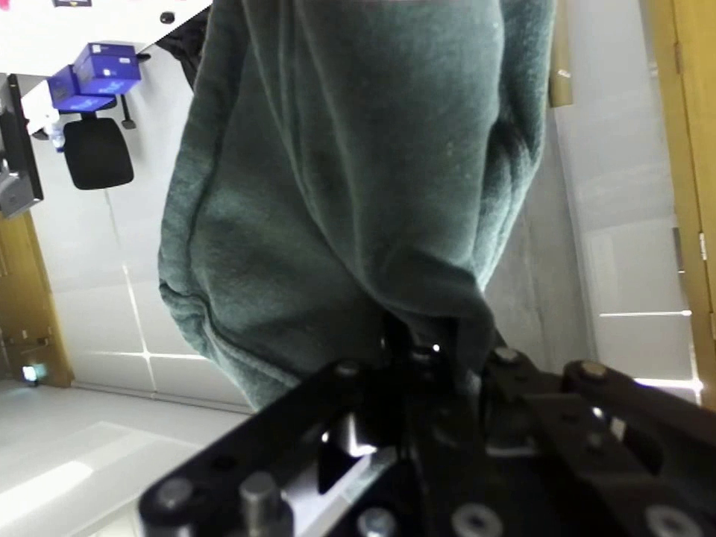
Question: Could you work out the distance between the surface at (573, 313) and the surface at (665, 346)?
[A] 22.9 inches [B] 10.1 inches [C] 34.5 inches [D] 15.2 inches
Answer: D

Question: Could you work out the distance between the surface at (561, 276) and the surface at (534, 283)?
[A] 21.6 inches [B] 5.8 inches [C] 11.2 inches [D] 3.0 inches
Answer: C

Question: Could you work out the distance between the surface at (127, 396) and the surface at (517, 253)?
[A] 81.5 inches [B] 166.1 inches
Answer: B

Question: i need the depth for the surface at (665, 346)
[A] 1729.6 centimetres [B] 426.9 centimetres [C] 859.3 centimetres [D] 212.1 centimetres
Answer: D

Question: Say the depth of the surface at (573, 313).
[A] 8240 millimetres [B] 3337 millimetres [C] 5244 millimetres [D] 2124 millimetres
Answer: D

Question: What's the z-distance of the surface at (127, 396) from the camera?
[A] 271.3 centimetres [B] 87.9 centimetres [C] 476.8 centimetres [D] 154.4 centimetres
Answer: C

